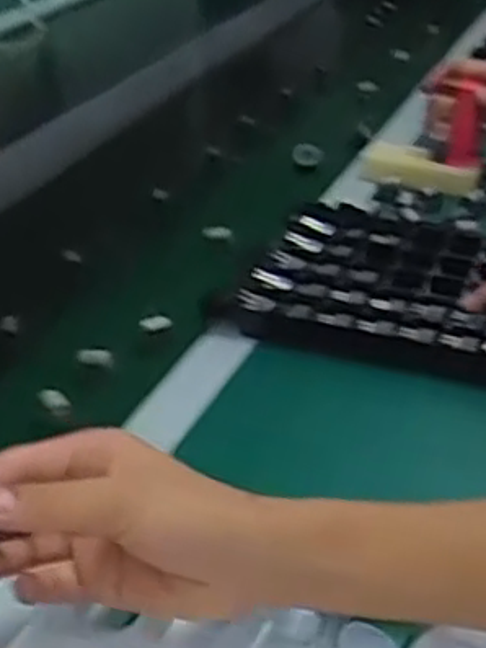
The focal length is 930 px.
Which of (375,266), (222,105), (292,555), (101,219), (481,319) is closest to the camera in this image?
(292,555)

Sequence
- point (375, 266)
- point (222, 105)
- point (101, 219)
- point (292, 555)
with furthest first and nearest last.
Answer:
point (222, 105) → point (101, 219) → point (375, 266) → point (292, 555)

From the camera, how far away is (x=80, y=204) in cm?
90.2

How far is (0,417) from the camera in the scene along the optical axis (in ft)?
2.125

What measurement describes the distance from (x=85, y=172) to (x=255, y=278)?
0.938 feet

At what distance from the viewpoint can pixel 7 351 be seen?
28.85 inches

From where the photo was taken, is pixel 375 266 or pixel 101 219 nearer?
pixel 375 266

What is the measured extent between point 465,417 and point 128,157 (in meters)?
0.499

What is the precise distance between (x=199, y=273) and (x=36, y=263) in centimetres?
13.6

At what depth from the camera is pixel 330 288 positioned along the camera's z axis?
0.747 meters

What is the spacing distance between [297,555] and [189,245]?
19.46 inches

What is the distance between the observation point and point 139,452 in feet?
1.401

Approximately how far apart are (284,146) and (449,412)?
56.3cm

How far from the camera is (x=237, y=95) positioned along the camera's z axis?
121.6 centimetres

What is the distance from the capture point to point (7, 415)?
64.9 cm

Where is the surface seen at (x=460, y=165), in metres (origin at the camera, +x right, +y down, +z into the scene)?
(0.220, -0.157, 0.958)

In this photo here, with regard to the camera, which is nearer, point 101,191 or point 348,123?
point 101,191

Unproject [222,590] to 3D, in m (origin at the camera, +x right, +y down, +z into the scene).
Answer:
(-0.010, 0.123, 0.417)

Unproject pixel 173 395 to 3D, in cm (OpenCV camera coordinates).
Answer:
(-5.2, 5.5, 70.9)

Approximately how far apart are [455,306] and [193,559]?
0.379 m

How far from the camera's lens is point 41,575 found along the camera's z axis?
1.395ft

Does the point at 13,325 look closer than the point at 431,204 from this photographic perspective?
Yes

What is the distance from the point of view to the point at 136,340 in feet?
2.403
